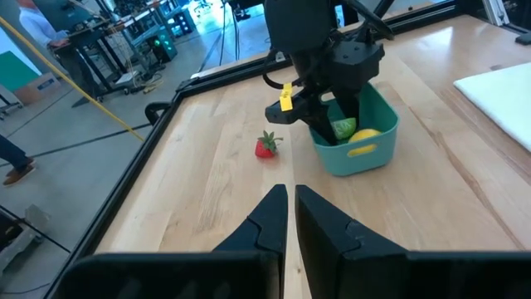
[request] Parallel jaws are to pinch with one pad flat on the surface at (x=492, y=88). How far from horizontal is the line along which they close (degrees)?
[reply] 89
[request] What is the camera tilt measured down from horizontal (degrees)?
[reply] 35
